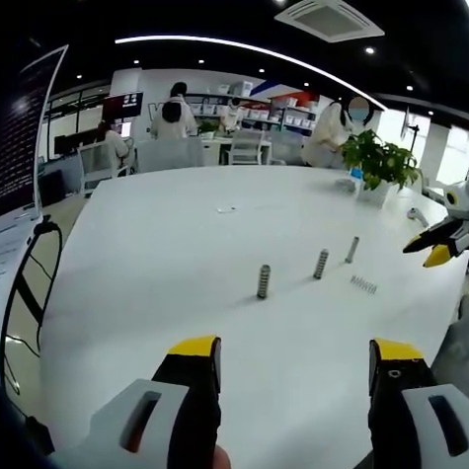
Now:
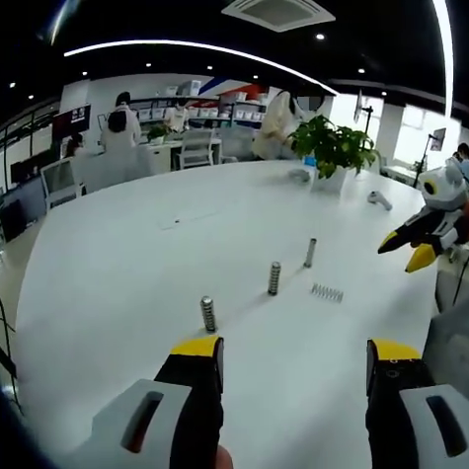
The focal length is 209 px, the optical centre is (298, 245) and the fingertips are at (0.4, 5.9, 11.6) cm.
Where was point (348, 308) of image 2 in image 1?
[380, 300]
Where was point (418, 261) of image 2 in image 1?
[434, 258]
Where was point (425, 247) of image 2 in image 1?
[441, 247]
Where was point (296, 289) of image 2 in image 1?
[337, 278]
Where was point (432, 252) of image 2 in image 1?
[448, 252]
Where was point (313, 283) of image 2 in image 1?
[352, 275]
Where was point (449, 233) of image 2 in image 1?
[464, 237]
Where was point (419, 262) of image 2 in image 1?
[435, 259]
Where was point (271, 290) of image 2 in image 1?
[316, 274]
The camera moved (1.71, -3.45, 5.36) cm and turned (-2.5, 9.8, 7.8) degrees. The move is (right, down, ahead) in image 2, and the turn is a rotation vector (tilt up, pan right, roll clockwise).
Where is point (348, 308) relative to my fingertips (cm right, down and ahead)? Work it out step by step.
Same point in image 1: (380, 300)
Lens distortion: small
With the camera's turn undone = (380, 300) rotated by (2.5, -9.8, -7.8) degrees = (346, 279)
Parallax in y = 279 - 308 = -29 px
Pixels from centre = 279 - 245 = 34 px
Depth = (focal length * move down - pixels from centre * move ahead) / parallax = (209 * (-3.45) - 34 * 5.36) / (-29) = (-721.05 - 182.24) / (-29) = -903.29 / (-29) = 31.1 cm
Right of the camera ~ 7.8 cm
Down from the camera ~ 9.9 cm
From the fingertips = (right, down, depth) - fingertips = (7.8, 9.9, 31.1) - (0.4, 5.9, 11.6) = (7.4, 4.0, 19.5) cm
If I closed now, would that point be between the fingertips? no
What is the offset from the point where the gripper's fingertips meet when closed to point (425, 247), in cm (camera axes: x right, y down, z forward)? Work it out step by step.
Same point in image 1: (441, 247)
Lens distortion: too large to triangulate
Estimated depth ~ 25.2 cm
Right of the camera ~ 17.6 cm
Down from the camera ~ 0.3 cm
From the fingertips = (right, down, depth) - fingertips = (17.6, 0.3, 25.2) - (0.4, 5.9, 11.6) = (17.2, -5.6, 13.6) cm
If I closed now, would that point be between the fingertips? no
